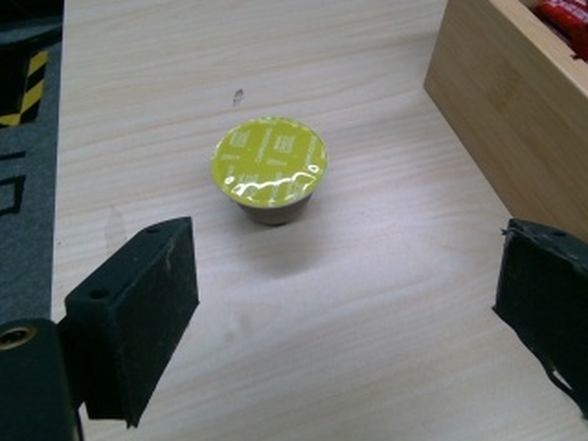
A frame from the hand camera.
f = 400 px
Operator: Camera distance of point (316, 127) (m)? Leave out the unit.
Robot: 0.242
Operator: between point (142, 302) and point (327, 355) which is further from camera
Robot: point (327, 355)
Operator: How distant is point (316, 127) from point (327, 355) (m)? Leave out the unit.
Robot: 0.135
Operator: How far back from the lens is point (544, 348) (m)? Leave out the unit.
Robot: 0.081
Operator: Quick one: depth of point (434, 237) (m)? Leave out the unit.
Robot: 0.197
